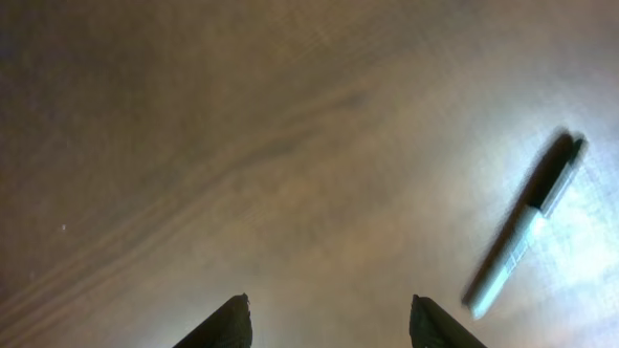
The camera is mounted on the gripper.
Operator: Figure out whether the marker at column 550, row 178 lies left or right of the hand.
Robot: Right.
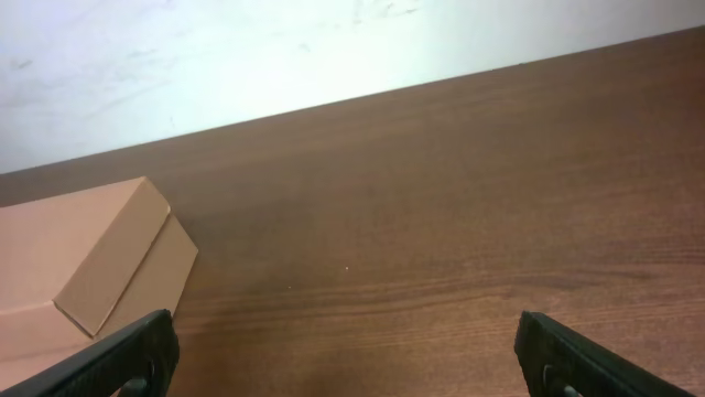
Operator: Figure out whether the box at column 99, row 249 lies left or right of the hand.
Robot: Left.
